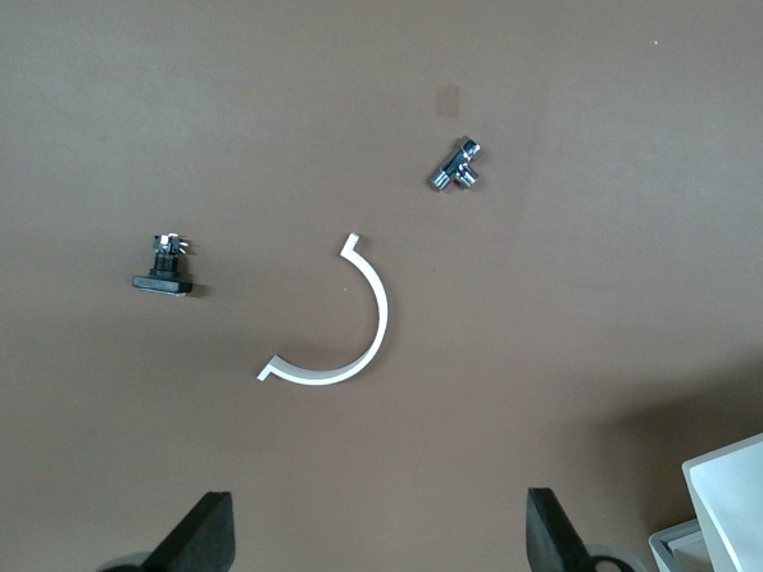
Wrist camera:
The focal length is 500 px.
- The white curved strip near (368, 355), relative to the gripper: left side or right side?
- left
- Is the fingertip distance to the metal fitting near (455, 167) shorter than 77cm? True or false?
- true
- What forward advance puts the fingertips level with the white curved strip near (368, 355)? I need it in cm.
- 39.5cm
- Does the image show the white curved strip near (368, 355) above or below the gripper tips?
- above
